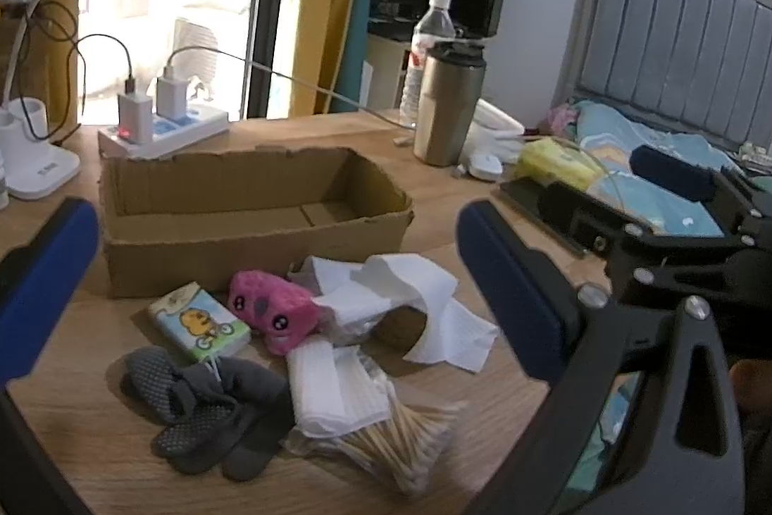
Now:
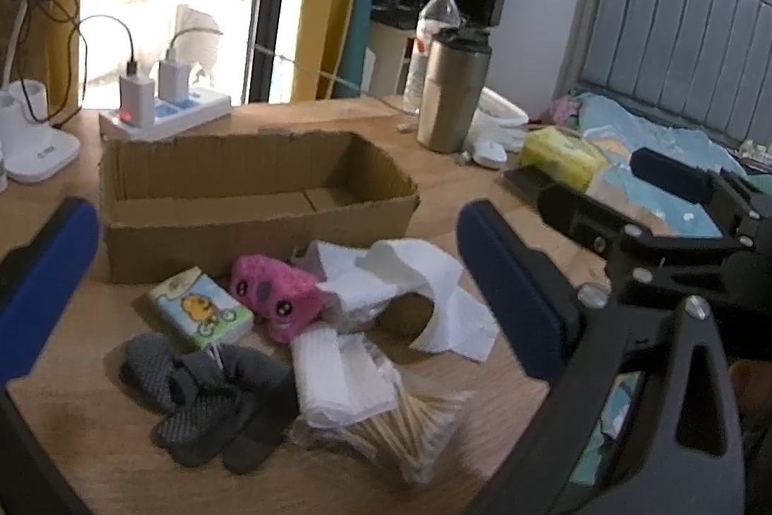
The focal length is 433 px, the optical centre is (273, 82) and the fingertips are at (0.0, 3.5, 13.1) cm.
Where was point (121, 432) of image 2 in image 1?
[123, 442]
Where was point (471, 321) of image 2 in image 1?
[466, 333]
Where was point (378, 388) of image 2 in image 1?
[373, 399]
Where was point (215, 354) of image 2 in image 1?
[213, 367]
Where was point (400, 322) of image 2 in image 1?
[395, 334]
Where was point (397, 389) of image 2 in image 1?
[391, 400]
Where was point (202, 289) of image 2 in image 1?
[201, 304]
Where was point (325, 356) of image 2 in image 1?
[321, 369]
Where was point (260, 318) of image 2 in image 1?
[257, 331]
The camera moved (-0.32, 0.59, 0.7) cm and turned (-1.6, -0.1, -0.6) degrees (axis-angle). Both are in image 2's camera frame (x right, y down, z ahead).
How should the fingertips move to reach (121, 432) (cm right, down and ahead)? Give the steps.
In image 1: (123, 442)
Lens distortion: too large to triangulate
Depth ≈ 17.8 cm
Right of the camera ≈ -8.9 cm
Down from the camera ≈ 20.4 cm
From the fingertips = (right, down, depth) − fingertips = (-8.9, 20.4, 17.8) − (0.0, 3.5, 13.1) = (-8.9, 16.9, 4.7) cm
Between the fingers? no
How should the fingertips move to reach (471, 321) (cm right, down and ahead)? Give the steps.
In image 1: (466, 333)
Lens distortion: large, but it mostly cancels out here
With the camera's turn undone = (466, 333) rotated by (1.6, 0.1, 0.6) degrees = (461, 319)
Disparity in x = 461 − 471 = -10 px
Pixels from centre = 461 − 273 = 188 px
Depth = (focal length × move right − pixels from centre × move ahead) ÷ disparity = (433 × (-0.32) − 188 × 0.7) ÷ (-10) = (-138.56 − 131.6) ÷ (-10) = -270.16 ÷ (-10) = 27.0 cm
Right of the camera ≈ 15.2 cm
Down from the camera ≈ 18.4 cm
From the fingertips = (right, down, depth) − fingertips = (15.2, 18.4, 27.0) − (0.0, 3.5, 13.1) = (15.2, 14.9, 13.9) cm
Between the fingers? no
